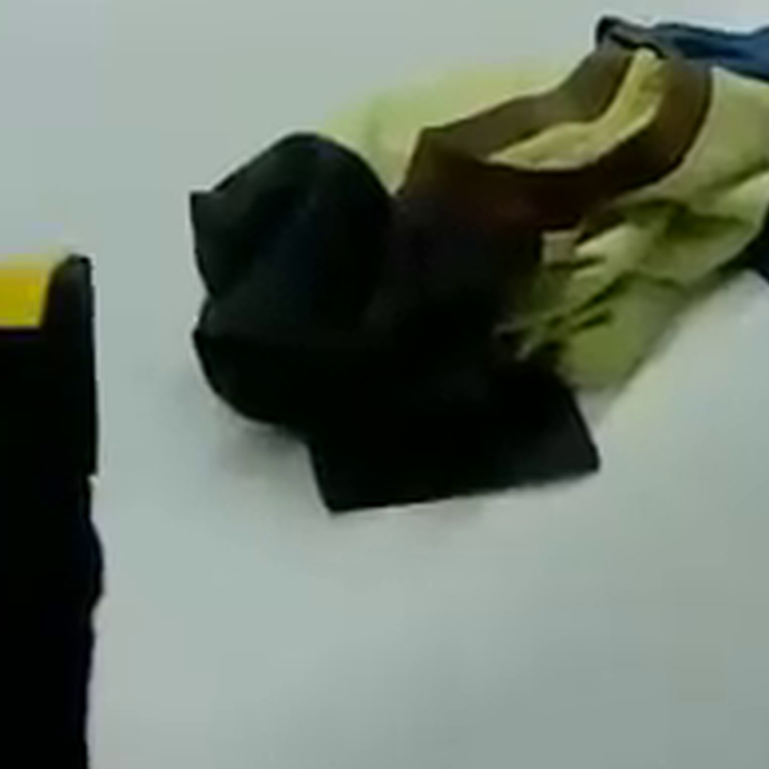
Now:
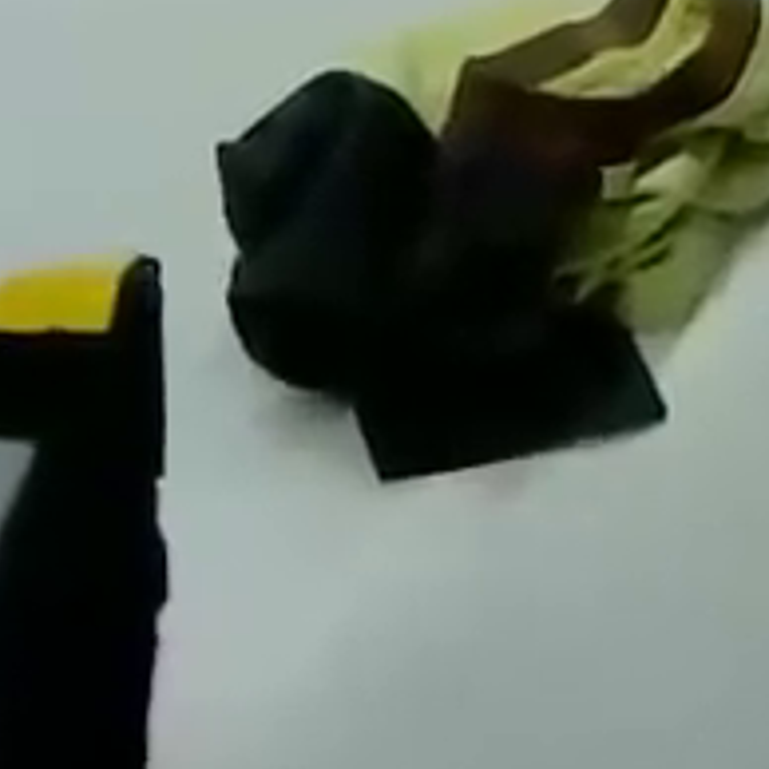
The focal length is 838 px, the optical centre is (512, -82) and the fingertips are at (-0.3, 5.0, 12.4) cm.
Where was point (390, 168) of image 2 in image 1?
[348, 227]
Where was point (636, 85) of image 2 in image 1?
[583, 157]
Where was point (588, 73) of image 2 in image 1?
[538, 145]
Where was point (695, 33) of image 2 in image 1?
[647, 109]
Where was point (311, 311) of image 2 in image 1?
[271, 353]
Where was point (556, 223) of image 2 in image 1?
[501, 284]
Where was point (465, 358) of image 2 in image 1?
[413, 404]
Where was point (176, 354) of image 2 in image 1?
[111, 357]
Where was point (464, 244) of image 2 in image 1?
[413, 300]
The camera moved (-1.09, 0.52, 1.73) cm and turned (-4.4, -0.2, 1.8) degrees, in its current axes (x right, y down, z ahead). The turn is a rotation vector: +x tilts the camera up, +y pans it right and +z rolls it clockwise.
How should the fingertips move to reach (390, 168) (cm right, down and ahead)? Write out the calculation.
Match in image 1: (348, 227)
Lens distortion: too large to triangulate
Estimated depth ≈ 20.6 cm
Right of the camera ≈ -3.1 cm
Down from the camera ≈ 6.4 cm
From the fingertips = (right, down, depth) - fingertips = (-3.1, 6.4, 20.6) - (-0.3, 5.0, 12.4) = (-2.8, 1.4, 8.2) cm
Between the fingers? no
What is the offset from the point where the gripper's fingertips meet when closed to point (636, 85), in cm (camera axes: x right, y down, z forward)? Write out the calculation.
Match in image 1: (583, 157)
Lens distortion: small
Corrected for the turn = (583, 157) rotated by (4.4, 0.2, -1.8) degrees = (591, 87)
Disparity in x = 591 - 636 = -45 px
Pixels from centre = 591 - 512 = 79 px
Depth = (focal length · move right - pixels from centre · move ahead) / disparity = (838 · (-1.09) - 79 · 1.73) / (-45) = (-913.42 - 136.67) / (-45) = -1050.09 / (-45) = 23.3 cm
Right of the camera = (x - centre x) · depth / focal length = (636 - 512) · 23.3 / 838 = 3.4 cm
Down from the camera = (y - centre y) · depth / focal length = (85 - (-82)) · 23.3 / 838 = 4.6 cm
From the fingertips = (right, down, depth) - fingertips = (3.4, 4.6, 23.3) - (-0.3, 5.0, 12.4) = (3.7, -0.4, 10.9) cm
Between the fingers? no
